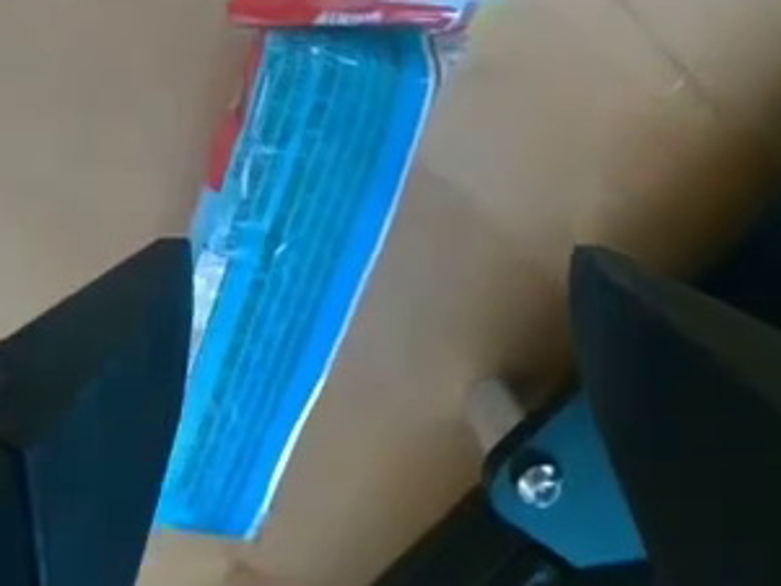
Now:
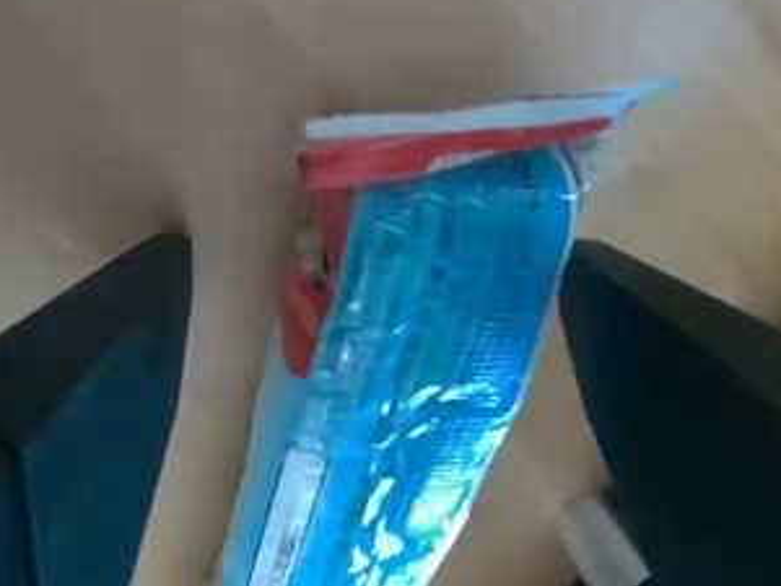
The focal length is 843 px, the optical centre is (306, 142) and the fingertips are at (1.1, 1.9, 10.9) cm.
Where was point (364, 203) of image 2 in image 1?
[269, 43]
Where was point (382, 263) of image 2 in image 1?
[278, 92]
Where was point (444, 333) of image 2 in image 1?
[324, 159]
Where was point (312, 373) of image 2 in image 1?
[224, 183]
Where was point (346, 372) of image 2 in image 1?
[248, 184]
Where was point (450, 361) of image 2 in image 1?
[328, 184]
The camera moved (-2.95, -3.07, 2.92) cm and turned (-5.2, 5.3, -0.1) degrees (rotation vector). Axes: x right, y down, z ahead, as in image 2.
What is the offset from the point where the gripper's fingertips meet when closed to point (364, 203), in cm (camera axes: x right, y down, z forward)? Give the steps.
Same point in image 1: (269, 43)
Lens distortion: small
Corrected for the turn = (269, 43) rotated by (5.2, -5.3, 0.1) degrees = (189, -37)
Disparity in y = -37 - 203 = -240 px
Pixels from centre = -37 - 142 = -179 px
Depth = (focal length * move down - pixels from centre * move ahead) / disparity = (843 * (-3.07) - (-179) * 2.92) / (-240) = (-2588.01 - (-522.68)) / (-240) = -2065.33 / (-240) = 8.6 cm
Right of the camera = (x - centre x) * depth / focal length = (364 - 306) * 8.6 / 843 = 0.6 cm
Down from the camera = (y - centre y) * depth / focal length = (203 - 142) * 8.6 / 843 = 0.6 cm
Offset = (right, down, depth) - fingertips = (0.6, 0.6, 8.6) - (1.1, 1.9, 10.9) = (-0.5, -1.3, -2.3) cm
Would the fingertips close on that exact spot? no
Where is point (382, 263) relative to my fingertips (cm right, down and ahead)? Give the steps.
Same point in image 1: (278, 92)
Lens distortion: small
Corrected for the turn = (278, 92) rotated by (5.2, -5.3, 0.1) degrees = (199, 14)
Disparity in y = 14 - 263 = -249 px
Pixels from centre = 14 - 142 = -128 px
Depth = (focal length * move down - pixels from centre * move ahead) / disparity = (843 * (-3.07) - (-128) * 2.92) / (-249) = (-2588.01 - (-373.76)) / (-249) = -2214.25 / (-249) = 8.9 cm
Right of the camera = (x - centre x) * depth / focal length = (382 - 306) * 8.9 / 843 = 0.8 cm
Down from the camera = (y - centre y) * depth / focal length = (263 - 142) * 8.9 / 843 = 1.3 cm
Offset = (right, down, depth) - fingertips = (0.8, 1.3, 8.9) - (1.1, 1.9, 10.9) = (-0.3, -0.6, -2.0) cm
Would the fingertips close on that exact spot? maybe
